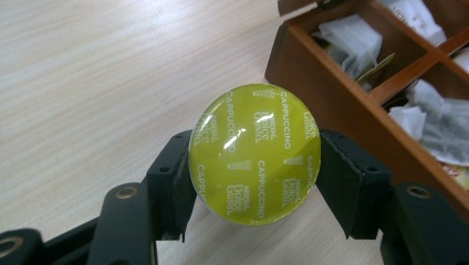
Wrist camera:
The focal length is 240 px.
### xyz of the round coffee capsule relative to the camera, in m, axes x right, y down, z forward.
(0.007, 0.005, 0.081)

